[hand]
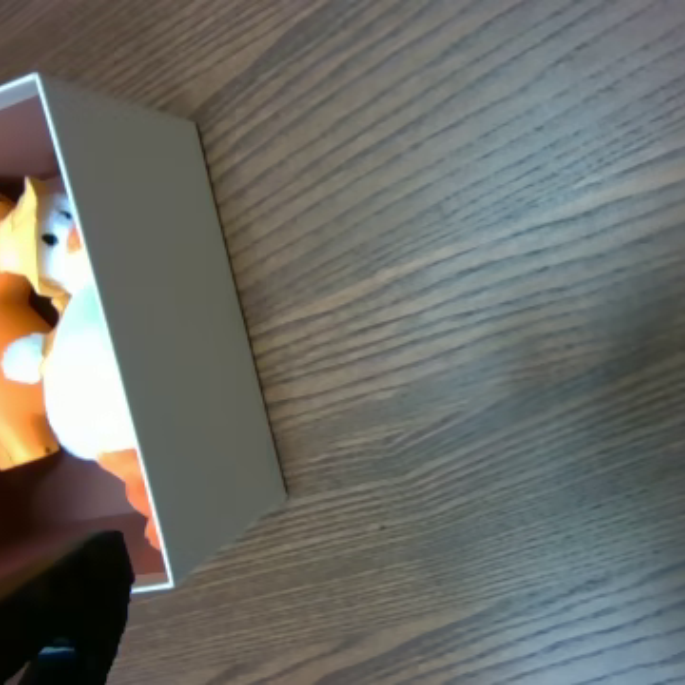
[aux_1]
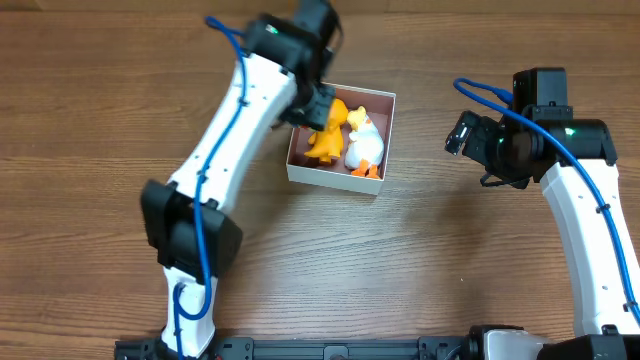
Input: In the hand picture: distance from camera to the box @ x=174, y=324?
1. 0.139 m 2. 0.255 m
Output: 2
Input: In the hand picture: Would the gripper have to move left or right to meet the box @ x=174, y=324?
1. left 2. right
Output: 1
